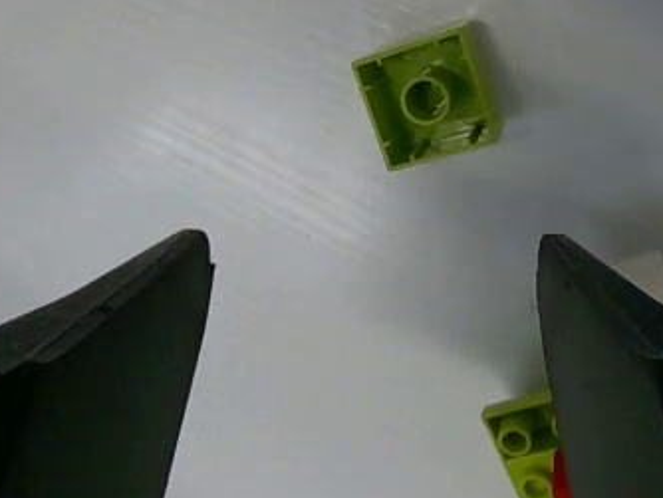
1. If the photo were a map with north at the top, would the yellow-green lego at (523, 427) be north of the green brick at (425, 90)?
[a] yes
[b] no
b
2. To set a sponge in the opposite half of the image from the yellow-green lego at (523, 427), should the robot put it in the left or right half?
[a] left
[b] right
a
